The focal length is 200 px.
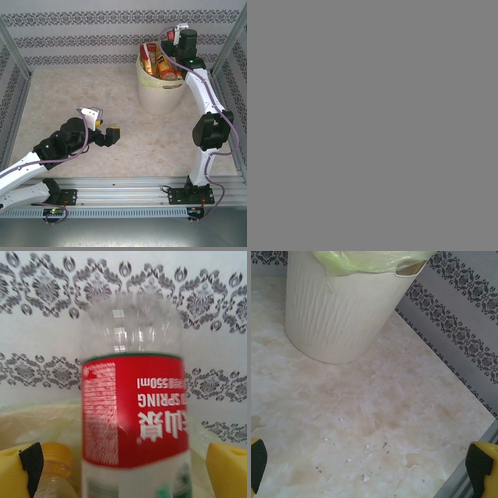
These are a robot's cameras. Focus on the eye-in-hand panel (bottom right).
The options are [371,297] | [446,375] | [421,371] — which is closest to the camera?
[371,297]

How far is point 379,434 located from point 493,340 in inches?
18.86

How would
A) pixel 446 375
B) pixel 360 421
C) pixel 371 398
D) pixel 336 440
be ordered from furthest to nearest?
pixel 446 375 > pixel 371 398 > pixel 360 421 > pixel 336 440

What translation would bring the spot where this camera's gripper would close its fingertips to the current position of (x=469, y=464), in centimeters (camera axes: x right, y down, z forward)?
(4.8, 0.6, 0.1)

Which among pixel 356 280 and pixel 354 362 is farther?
pixel 354 362

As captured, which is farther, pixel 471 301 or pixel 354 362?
pixel 471 301

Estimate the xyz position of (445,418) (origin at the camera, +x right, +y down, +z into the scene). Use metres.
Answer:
(0.182, 0.112, 0.529)

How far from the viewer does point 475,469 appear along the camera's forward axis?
90mm

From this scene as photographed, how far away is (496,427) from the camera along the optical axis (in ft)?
2.006

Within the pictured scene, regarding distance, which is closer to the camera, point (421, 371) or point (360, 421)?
point (360, 421)

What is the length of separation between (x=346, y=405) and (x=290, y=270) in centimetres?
27.5

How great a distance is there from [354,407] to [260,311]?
330mm

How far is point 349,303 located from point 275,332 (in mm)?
226

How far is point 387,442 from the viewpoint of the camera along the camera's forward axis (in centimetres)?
41.2

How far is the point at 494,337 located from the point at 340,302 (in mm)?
518

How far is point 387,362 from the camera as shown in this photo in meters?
0.567

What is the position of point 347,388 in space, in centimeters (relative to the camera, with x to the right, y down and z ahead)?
(-6.1, 3.1, 45.4)

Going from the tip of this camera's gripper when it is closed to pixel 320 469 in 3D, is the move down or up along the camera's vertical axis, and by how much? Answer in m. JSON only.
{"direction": "down", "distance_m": 0.122}

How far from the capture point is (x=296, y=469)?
1.024 ft

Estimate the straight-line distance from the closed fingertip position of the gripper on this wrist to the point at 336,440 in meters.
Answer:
0.297

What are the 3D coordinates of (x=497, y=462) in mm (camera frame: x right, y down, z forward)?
(46, 33, 77)

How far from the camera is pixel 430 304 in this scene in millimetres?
753

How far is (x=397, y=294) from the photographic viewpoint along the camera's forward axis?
14.55 inches

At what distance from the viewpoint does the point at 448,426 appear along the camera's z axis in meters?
0.516

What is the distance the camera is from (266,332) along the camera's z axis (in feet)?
1.481

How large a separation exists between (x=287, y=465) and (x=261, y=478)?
25.7cm

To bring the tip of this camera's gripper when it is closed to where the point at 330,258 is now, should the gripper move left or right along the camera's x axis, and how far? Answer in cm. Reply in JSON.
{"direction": "left", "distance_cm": 5.8}
